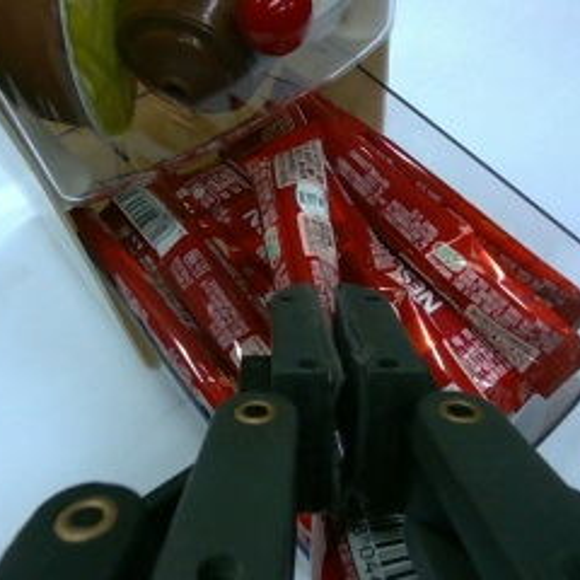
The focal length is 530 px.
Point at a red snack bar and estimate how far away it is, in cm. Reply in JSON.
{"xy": [170, 327], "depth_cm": 15.2}
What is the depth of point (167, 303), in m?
0.161
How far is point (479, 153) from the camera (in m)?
0.290
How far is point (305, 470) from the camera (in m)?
0.080
